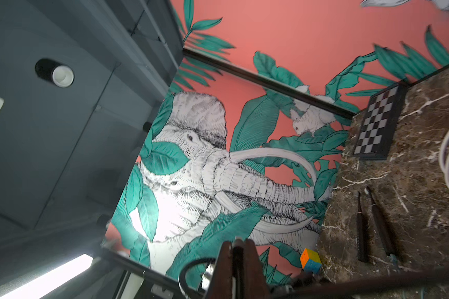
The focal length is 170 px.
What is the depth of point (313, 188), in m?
0.855
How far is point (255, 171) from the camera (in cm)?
86.7
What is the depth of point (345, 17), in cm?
50.1
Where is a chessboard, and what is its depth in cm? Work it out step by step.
Position in the image: (374, 141)
Edge pixels: (368, 159), (391, 85)
Size in pixels = √((391 - 368)² + (159 - 85)²) = 77 px
True size ≈ 25.6 cm
Distance from the camera = focal length · true size / size in pixels = 170 · 25.6 / 77 = 56.5 cm
